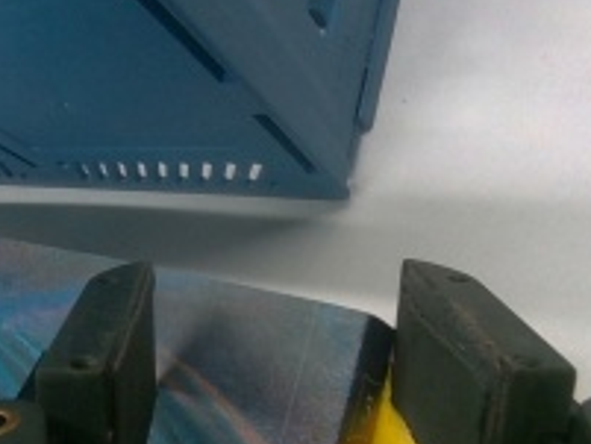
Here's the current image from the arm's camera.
What's the depth to the spot at (319,366)?

Approximately 8.6 cm.

The spot at (321,348) and the spot at (524,222): which of them is farther from the lens?

My answer is the spot at (524,222).

distance from camera to the spot at (257,101)?

About 10.6 cm from the camera.

How far from the camera would you say the spot at (442,292) is?

Estimated at 8.7 cm.

I'm trying to figure out if the spot at (166,54) or the spot at (363,69) is closer to the camera. Which?

Pretty sure it's the spot at (166,54).

Can you measure the spot at (363,69) to the spot at (319,366)?

Around 8.1 cm.

